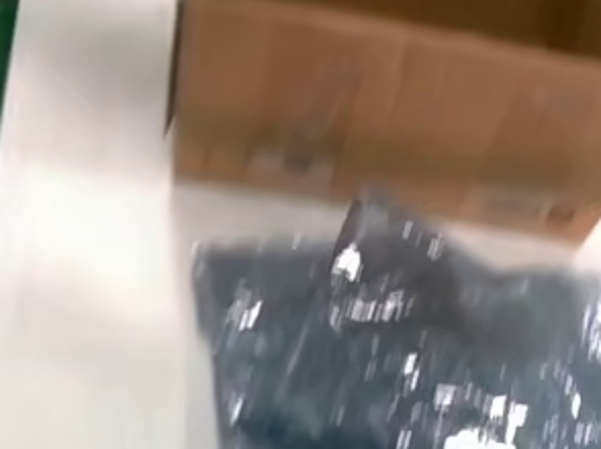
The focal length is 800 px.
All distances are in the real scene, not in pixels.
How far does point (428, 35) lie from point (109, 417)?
0.277 meters

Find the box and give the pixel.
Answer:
(426, 27)

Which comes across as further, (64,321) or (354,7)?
(354,7)

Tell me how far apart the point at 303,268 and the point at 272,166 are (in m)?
0.070

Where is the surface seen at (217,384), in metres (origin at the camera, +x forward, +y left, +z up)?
(0.476, 0.048, -0.092)

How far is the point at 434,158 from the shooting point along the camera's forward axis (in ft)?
1.659

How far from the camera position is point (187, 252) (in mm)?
536

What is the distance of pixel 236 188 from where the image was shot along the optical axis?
0.569 metres

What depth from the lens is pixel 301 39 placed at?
426mm

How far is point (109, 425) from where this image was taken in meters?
0.458

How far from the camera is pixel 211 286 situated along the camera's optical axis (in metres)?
0.505

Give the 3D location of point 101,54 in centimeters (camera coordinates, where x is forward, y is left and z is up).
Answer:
(63.8, 15.9, 13.7)

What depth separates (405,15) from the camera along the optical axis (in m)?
0.711

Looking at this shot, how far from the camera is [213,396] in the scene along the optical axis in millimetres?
478

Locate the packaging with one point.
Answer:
[456, 405]

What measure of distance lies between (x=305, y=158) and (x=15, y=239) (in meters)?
0.192

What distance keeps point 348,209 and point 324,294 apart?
3.83 inches

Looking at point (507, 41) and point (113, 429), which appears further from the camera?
point (507, 41)

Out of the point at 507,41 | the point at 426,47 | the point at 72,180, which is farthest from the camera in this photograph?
the point at 507,41
